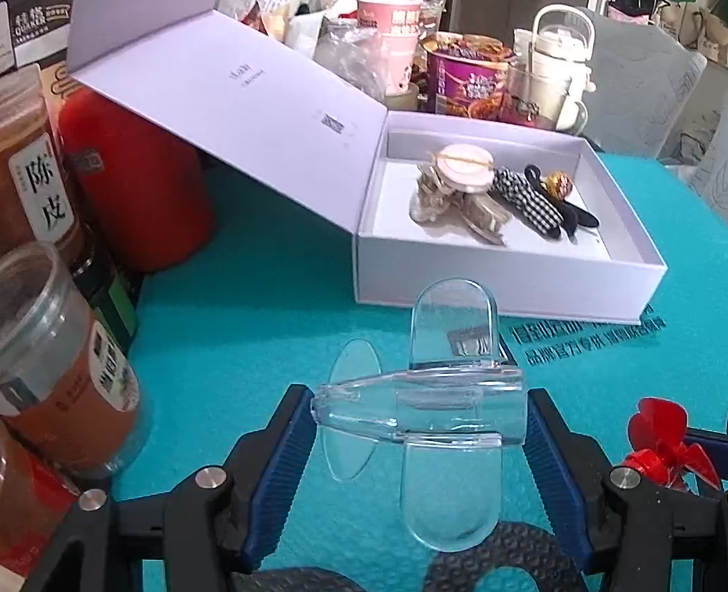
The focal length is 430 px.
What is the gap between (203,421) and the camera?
227 millimetres

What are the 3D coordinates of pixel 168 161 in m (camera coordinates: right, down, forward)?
(-0.143, -0.094, 0.273)

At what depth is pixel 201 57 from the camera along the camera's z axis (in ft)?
0.898

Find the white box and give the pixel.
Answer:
(505, 291)

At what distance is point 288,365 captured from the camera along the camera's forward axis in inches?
10.10

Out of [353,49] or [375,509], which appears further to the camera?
[353,49]

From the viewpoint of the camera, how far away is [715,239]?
355 mm

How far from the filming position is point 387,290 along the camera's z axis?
0.284 meters

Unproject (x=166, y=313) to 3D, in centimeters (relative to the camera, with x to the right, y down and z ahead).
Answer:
(-14.4, 1.3, 28.6)

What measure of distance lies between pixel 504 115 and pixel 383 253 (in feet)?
1.147

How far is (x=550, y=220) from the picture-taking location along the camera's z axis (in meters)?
0.339

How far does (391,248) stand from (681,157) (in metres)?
2.037

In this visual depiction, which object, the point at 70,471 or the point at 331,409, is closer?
the point at 331,409

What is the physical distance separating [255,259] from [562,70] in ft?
1.603

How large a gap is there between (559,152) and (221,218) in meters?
0.352

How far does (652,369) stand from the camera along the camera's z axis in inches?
9.72

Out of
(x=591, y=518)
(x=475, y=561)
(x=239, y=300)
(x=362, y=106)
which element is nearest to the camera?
(x=591, y=518)

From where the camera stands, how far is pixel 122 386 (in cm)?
19.7
